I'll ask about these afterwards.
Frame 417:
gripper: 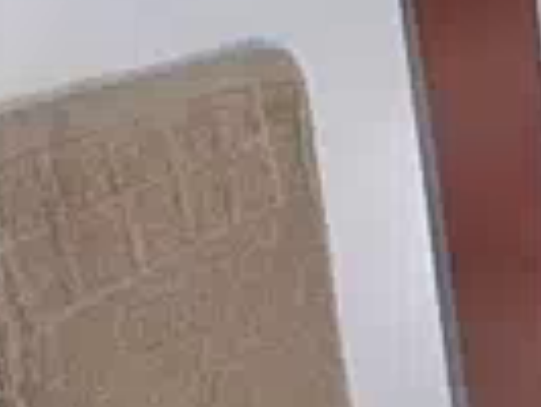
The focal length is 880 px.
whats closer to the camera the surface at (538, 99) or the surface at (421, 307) Looks like the surface at (421, 307).
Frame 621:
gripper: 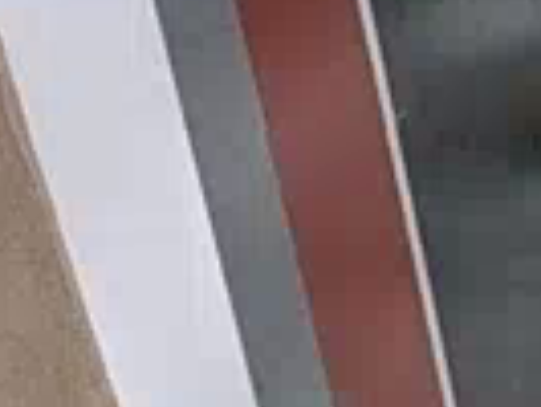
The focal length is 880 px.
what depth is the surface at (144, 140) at That's 1.5ft.
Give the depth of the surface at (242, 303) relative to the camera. About 6.8ft from the camera.
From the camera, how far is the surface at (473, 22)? Maybe 14.1ft.
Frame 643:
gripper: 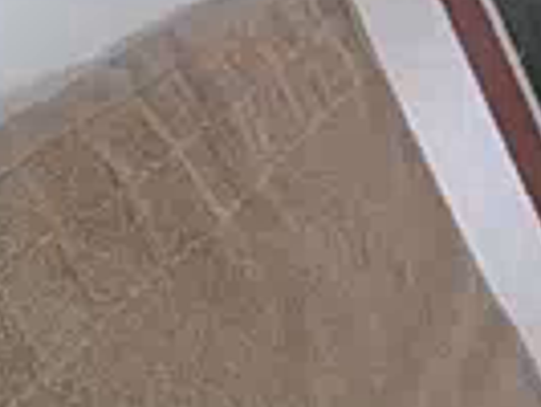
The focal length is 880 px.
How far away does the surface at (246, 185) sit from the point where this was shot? Approximately 1.2ft.
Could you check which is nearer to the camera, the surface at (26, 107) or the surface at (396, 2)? It's the surface at (26, 107).
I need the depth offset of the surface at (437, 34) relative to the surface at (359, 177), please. Approximately 0.4ft.
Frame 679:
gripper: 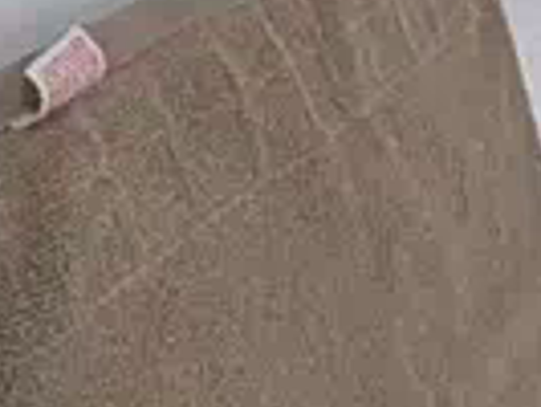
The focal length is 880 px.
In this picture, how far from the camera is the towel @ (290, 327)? 1.1ft from the camera.
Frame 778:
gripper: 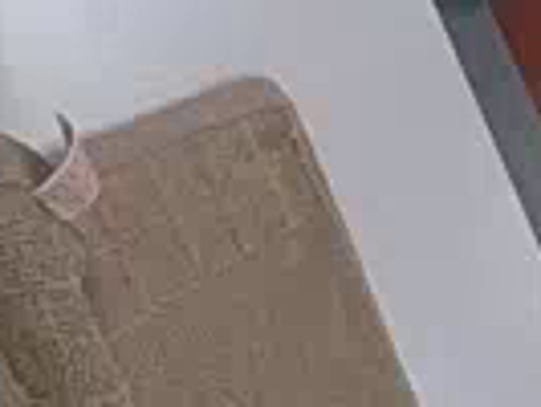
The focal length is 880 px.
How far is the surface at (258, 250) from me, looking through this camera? Looks like 1.3ft.
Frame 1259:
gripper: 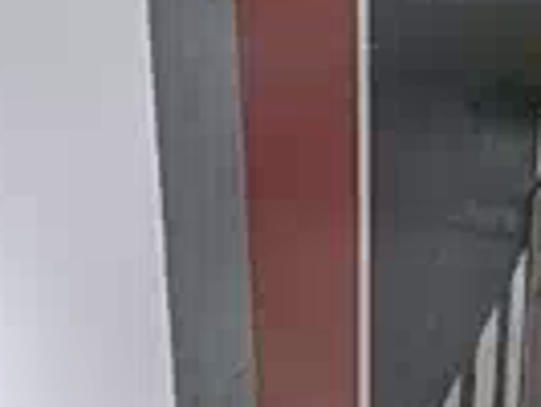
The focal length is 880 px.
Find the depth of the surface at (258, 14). 7.5ft, roughly.
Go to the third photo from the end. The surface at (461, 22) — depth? I'd estimate 1.4ft.
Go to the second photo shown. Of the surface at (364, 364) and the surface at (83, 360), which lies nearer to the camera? The surface at (83, 360) is closer to the camera.
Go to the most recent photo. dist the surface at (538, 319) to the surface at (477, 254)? I get 8.0ft.
